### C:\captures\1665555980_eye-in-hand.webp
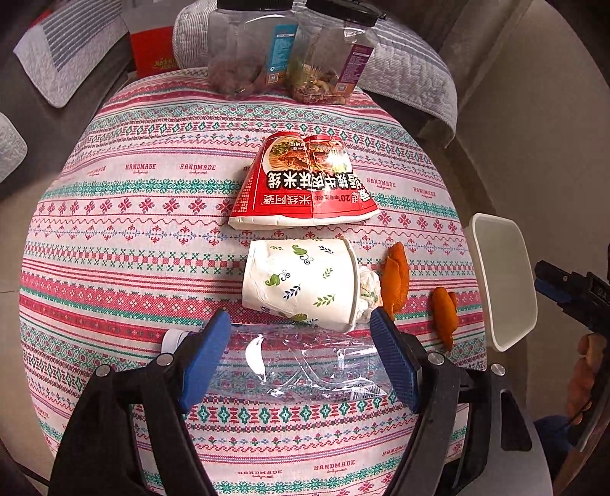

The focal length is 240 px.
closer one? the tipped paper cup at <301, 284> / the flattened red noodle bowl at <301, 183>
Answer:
tipped paper cup
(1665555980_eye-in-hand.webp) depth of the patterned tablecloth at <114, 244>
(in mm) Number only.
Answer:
181
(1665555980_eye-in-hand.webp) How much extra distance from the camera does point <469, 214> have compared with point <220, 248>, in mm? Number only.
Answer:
475
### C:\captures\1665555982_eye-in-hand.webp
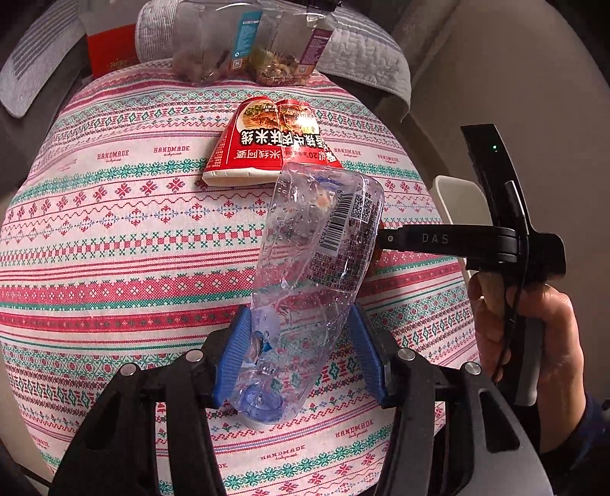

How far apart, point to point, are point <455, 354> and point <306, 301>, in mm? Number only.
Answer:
272
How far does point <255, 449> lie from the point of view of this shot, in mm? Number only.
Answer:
144
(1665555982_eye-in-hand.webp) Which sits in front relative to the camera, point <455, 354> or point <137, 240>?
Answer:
point <137, 240>
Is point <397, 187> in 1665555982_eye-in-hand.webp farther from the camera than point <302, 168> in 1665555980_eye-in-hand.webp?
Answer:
yes
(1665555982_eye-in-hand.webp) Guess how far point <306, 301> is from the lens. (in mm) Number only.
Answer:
99
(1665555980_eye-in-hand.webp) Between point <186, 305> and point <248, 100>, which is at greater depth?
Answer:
point <248, 100>
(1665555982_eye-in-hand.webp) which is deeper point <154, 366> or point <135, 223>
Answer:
point <135, 223>
